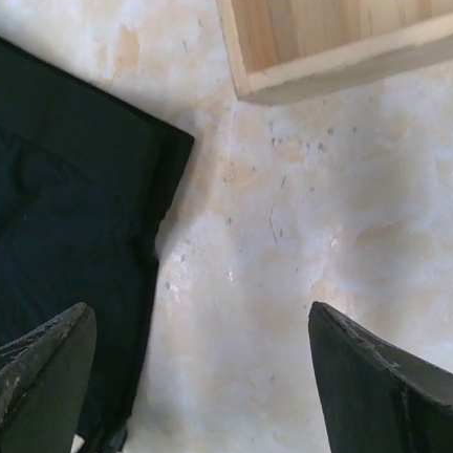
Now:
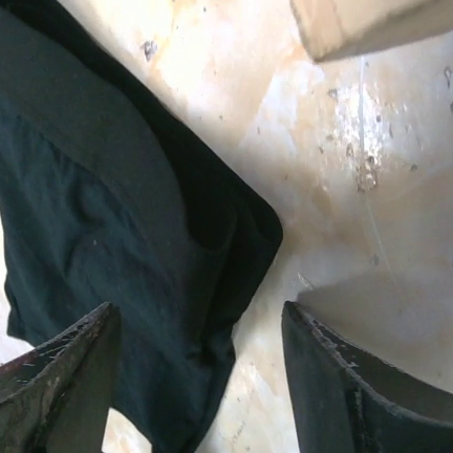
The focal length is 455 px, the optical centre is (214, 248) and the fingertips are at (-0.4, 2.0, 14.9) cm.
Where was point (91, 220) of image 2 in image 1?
[28, 192]
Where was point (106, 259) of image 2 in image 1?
[39, 223]
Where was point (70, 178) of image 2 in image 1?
[15, 151]
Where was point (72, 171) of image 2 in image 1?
[17, 144]
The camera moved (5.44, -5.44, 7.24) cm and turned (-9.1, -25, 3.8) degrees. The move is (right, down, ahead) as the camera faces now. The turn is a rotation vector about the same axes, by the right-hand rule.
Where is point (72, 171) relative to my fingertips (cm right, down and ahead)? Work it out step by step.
Same point in image 1: (17, 144)
Lens distortion: small
Corrected for the turn = (17, 144) rotated by (9.1, 25, -3.8) degrees = (215, 83)
Shift in x = 215 - 72 = 143 px
Pixels from centre = 215 - 214 = 1 px
Depth = (focal length × move right - pixels from centre × move ahead) / shift = (455 × 5.44 - 1 × 7.24) / 143 = (2475.2 - 7.24) / 143 = 2467.96 / 143 = 17.3 cm
Right of the camera = (x - centre x) × depth / focal length = (72 - 214) × 17.3 / 455 = -5.4 cm
Down from the camera = (y - centre y) × depth / focal length = (171 - 248) × 17.3 / 455 = -2.9 cm
From the fingertips = (right, down, depth) - fingertips = (-5.4, -2.9, 17.3) - (-0.4, 2.0, 14.9) = (-5.0, -4.9, 2.4) cm
Between the fingers? no
